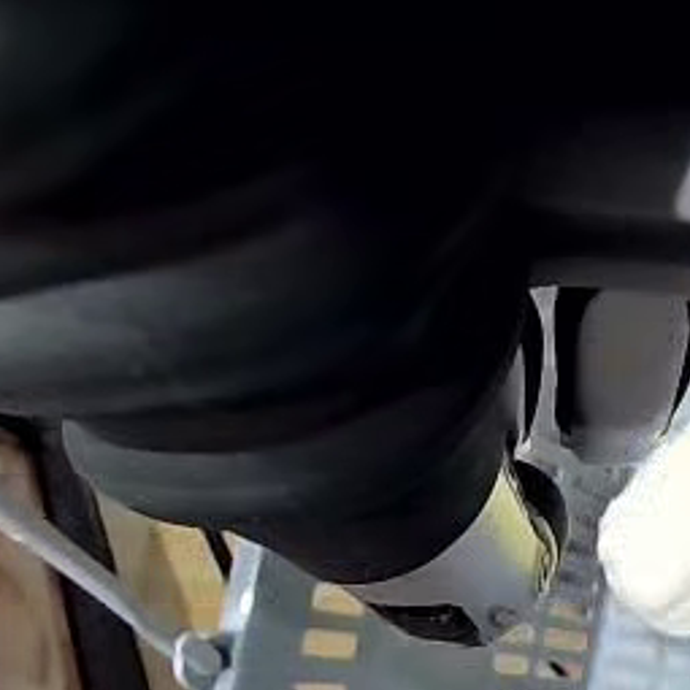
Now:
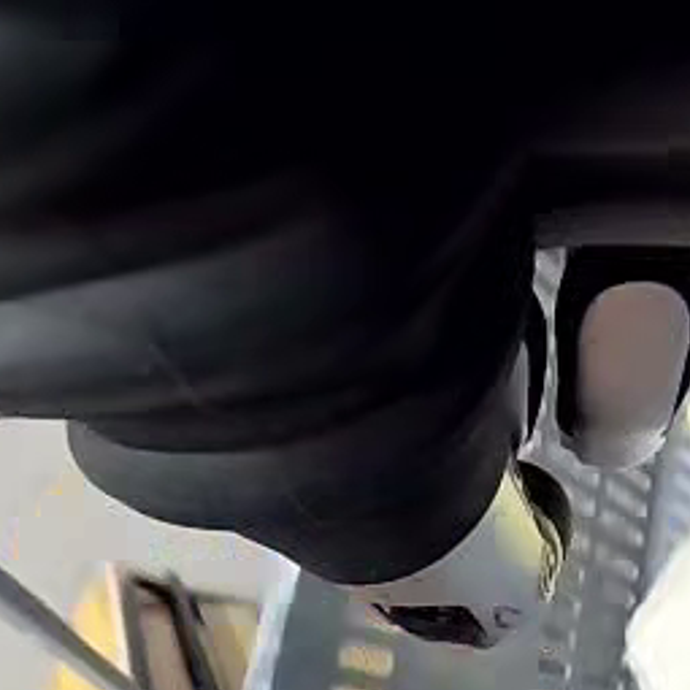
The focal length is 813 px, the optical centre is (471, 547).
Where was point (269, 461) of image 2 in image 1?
on the gripper
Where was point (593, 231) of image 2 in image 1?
on the gripper
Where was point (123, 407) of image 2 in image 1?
on the gripper
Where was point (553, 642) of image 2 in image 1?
hidden
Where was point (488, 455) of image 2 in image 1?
on the gripper
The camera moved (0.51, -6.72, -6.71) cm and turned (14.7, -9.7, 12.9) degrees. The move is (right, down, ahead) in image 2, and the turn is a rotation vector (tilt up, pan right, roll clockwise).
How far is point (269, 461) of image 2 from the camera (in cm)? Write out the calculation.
In image 1: it moves with the camera, so can't triangulate
Estimated depth ≈ 6.9 cm
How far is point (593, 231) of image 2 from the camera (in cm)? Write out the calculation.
In image 1: it moves with the camera, so can't triangulate
Estimated depth ≈ 7.5 cm
